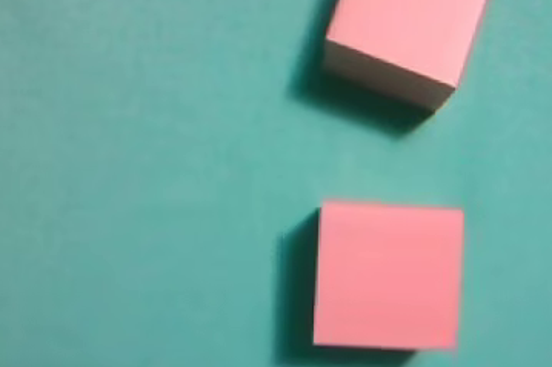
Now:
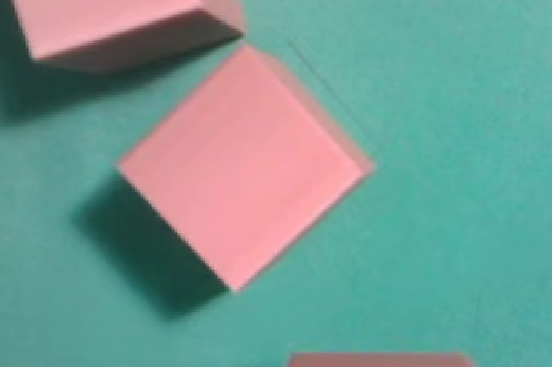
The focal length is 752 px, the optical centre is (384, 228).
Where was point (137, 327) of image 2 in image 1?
out of view
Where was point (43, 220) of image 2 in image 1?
out of view
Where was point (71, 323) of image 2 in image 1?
out of view
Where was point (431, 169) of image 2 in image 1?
out of view
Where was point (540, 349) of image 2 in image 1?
out of view
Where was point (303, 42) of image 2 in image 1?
out of view
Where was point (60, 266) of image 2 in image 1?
out of view
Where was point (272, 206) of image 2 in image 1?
out of view
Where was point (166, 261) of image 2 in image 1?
out of view
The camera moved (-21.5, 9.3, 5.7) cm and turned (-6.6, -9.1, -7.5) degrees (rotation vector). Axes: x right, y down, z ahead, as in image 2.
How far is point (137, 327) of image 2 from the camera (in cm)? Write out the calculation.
Same point in image 1: out of view, so can't triangulate
Depth ≈ 16.3 cm
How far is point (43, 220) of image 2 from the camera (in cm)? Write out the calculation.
Same point in image 1: out of view, so can't triangulate
Depth ≈ 16.2 cm
